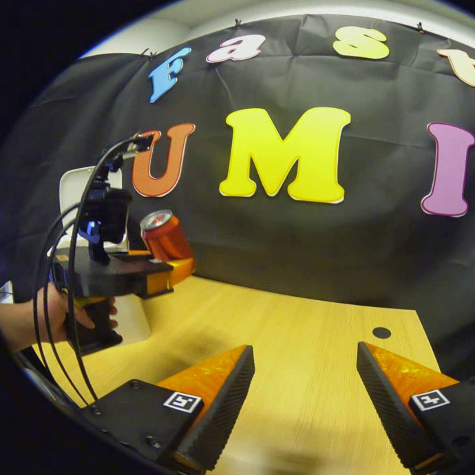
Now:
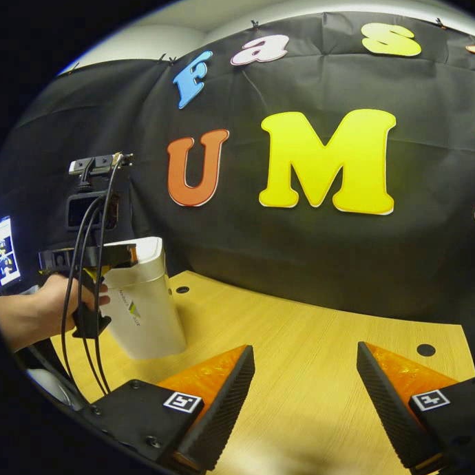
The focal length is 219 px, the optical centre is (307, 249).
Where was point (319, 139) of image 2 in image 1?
[278, 134]
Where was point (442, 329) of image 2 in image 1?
[397, 314]
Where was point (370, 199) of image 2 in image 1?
[322, 189]
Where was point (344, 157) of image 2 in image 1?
[300, 151]
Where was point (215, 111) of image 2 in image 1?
[184, 105]
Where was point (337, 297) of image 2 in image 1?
[292, 283]
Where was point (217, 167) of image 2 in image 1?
[181, 159]
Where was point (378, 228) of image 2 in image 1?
[330, 217]
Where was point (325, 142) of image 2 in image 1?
[283, 137]
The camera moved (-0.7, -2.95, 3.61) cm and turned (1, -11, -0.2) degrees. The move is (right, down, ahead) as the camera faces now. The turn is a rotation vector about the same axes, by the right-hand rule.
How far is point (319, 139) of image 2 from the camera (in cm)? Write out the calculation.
In image 1: (278, 134)
Lens distortion: too large to triangulate
Depth ~ 47.4 cm
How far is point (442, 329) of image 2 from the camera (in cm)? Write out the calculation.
In image 1: (397, 314)
Lens distortion: too large to triangulate
Depth ~ 53.3 cm
